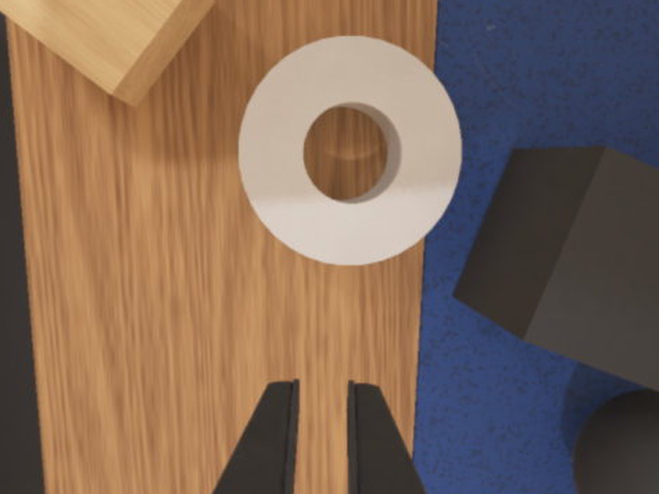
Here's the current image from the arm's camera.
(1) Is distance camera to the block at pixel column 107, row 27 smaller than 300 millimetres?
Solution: Yep.
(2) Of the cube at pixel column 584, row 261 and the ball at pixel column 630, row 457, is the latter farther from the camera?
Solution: Yep.
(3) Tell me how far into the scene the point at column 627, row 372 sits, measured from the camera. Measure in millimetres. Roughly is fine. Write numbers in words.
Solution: One hundred eighty-one millimetres.
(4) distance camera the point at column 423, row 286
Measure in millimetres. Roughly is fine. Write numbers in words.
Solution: Two hundred twenty-nine millimetres.
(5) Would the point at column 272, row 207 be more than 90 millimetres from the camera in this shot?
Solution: Yep.
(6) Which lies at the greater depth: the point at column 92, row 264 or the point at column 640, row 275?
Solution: The point at column 92, row 264.
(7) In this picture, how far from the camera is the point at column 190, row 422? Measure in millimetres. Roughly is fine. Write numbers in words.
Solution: Two hundred twenty-five millimetres.
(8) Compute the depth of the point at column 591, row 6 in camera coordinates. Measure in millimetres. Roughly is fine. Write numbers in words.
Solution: Two hundred twenty-four millimetres.
